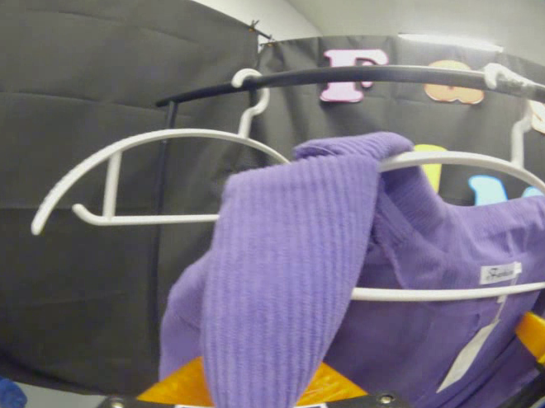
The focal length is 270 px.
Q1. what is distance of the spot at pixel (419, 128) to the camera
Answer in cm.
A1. Its depth is about 88.4 centimetres.

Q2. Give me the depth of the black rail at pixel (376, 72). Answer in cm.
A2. Roughly 19.5 centimetres from the viewpoint.

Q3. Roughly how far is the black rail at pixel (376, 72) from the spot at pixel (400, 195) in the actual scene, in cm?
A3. roughly 14.7 centimetres

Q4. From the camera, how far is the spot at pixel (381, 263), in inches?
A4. Roughly 5.4 inches from the viewpoint.

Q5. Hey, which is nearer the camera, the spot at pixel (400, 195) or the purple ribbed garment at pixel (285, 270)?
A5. The purple ribbed garment at pixel (285, 270) is the nearer one.

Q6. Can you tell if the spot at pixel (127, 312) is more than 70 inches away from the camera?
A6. No.

